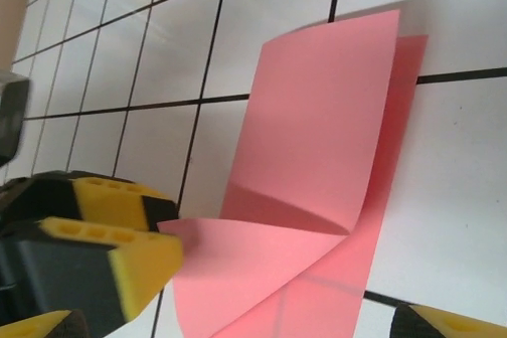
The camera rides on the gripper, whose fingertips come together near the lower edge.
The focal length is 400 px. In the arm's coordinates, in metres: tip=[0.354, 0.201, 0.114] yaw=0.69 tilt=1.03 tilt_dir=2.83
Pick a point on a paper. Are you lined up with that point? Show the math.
Paper: pixel (272, 282)
Spot straight below the gripper: (405, 324)
Offset right in the image ≈ -0.063 m
Offset up in the image ≈ 0.022 m
Image right, in the arm's axes = (cos(yaw), sin(yaw)) = (cos(0.69), sin(0.69)) = (0.771, 0.637)
Image up, in the arm's axes = (-sin(yaw), cos(yaw)) = (-0.637, 0.771)
Move = offset right × image right + offset up × image up = -0.063 × (0.771, 0.637) + 0.022 × (-0.637, 0.771) = (-0.063, -0.023) m
Target = tip + move = (0.354, 0.201) + (-0.063, -0.023) = (0.291, 0.178) m
Length of the move = √((-0.063)² + (-0.023)²) = 0.067 m
Lined up (within 0.02 m)? 0.067 ≥ 0.02, so no
